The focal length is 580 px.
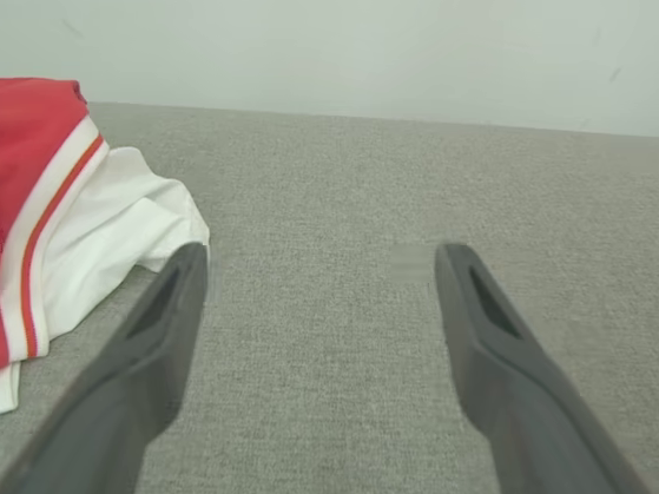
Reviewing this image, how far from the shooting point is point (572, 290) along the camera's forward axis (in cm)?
27.1

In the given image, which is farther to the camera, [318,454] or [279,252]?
[279,252]

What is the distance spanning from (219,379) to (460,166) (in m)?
0.214

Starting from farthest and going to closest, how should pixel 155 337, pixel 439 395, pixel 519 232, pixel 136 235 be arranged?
pixel 519 232, pixel 136 235, pixel 439 395, pixel 155 337

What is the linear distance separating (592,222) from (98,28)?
487 mm

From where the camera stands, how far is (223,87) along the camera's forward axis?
23.22 inches

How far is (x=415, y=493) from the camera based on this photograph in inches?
7.70

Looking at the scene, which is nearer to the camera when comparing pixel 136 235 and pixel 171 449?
pixel 171 449

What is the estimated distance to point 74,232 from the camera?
253 millimetres

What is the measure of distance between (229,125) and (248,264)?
0.166 meters

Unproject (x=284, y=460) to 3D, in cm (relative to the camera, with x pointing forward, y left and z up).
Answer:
(20.0, 1.5, -7.2)

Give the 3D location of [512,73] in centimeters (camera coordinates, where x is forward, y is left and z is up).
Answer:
(58.2, -18.6, 17.8)

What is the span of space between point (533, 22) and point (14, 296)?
0.516 m

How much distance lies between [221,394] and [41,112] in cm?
14.2

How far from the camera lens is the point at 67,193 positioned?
243 millimetres

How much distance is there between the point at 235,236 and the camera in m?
0.287

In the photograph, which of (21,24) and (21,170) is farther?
(21,24)

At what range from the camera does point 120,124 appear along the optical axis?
0.396 meters

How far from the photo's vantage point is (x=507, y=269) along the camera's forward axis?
27.9 cm

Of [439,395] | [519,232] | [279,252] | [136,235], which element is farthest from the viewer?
[519,232]

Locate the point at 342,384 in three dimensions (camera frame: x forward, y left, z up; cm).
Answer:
(22.3, -0.5, -5.2)

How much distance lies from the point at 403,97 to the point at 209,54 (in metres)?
0.205

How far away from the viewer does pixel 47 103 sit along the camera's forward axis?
9.65 inches
